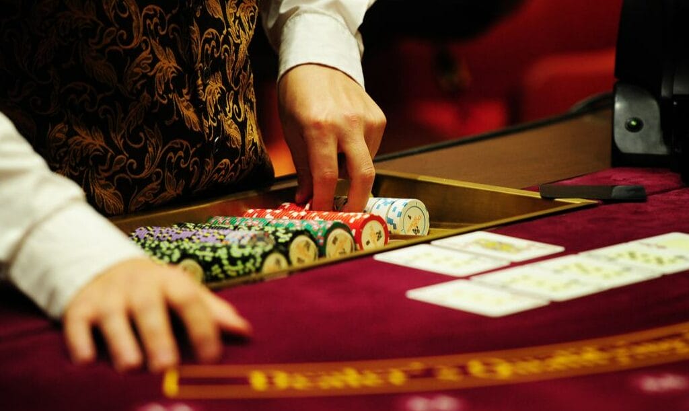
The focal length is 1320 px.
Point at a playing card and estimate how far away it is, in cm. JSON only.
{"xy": [474, 299], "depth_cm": 98.4}
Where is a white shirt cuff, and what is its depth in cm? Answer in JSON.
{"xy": [68, 256], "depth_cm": 94.7}
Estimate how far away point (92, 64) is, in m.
1.251
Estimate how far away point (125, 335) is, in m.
0.885
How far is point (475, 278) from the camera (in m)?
1.030
